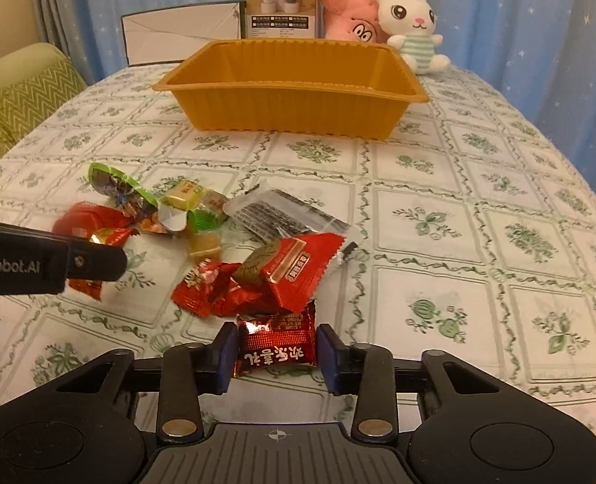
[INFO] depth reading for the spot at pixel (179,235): 22 centimeters
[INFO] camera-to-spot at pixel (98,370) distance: 7 centimeters
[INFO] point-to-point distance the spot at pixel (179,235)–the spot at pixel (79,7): 147 centimeters
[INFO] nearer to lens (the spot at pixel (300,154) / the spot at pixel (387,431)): the spot at pixel (387,431)
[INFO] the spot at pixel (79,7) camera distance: 92 centimeters
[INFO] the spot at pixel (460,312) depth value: 18 centimeters
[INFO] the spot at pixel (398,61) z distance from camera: 36 centimeters
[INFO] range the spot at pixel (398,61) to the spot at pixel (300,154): 20 centimeters
